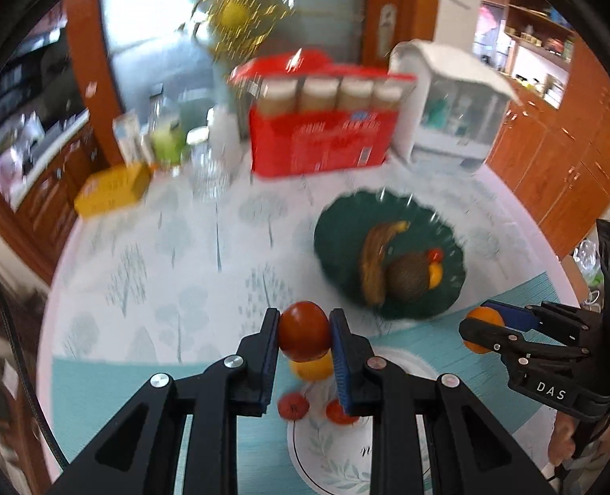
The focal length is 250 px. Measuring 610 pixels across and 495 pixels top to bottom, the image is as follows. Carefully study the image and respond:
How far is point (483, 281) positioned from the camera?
0.335 metres

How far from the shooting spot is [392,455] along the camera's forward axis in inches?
1.50

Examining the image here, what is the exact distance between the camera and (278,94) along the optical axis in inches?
12.35

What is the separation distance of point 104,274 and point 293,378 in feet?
1.156

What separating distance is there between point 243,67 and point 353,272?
0.352 meters

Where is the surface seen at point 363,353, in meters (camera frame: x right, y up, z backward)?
(0.022, -0.039, -0.082)

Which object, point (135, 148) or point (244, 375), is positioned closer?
point (244, 375)

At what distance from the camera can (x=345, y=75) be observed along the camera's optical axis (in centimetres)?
33.4

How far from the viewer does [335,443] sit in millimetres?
203

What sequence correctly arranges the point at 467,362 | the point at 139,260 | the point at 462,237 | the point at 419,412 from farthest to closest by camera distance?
1. the point at 462,237
2. the point at 139,260
3. the point at 467,362
4. the point at 419,412

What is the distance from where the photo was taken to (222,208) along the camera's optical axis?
0.411 meters

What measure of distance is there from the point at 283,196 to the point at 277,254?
12.8 cm

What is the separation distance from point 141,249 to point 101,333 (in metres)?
0.159

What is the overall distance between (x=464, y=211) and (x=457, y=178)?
0.425 ft

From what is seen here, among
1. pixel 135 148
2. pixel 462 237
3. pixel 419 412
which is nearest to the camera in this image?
pixel 419 412

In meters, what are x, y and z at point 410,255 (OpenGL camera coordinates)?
(0.135, -0.009, -0.291)

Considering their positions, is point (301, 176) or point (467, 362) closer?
point (467, 362)

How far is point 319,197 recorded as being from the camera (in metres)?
0.434

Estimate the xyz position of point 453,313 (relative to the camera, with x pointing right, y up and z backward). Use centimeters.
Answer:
(21.8, -9.5, -30.1)

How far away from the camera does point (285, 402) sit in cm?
21.0

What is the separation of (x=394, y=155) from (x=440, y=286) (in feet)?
1.209

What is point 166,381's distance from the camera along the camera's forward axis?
0.059 meters

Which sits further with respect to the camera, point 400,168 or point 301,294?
point 400,168
